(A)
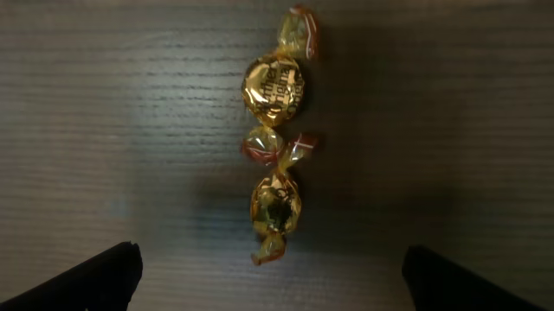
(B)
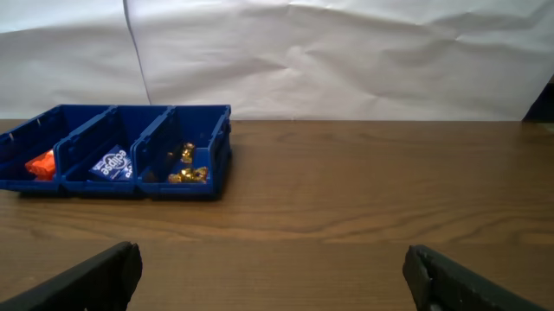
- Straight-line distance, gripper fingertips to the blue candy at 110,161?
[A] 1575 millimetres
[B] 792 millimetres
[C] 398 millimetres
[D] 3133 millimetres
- C
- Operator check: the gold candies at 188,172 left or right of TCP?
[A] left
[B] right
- A
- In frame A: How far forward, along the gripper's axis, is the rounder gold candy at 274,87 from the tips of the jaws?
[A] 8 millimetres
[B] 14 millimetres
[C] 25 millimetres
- C
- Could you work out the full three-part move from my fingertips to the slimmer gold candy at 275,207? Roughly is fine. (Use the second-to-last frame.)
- 0 millimetres left, 6 millimetres up, 13 millimetres forward
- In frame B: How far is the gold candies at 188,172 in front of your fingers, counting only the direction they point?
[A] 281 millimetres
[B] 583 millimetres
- A
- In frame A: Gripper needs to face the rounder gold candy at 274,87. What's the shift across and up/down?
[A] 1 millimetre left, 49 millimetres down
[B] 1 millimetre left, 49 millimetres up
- B
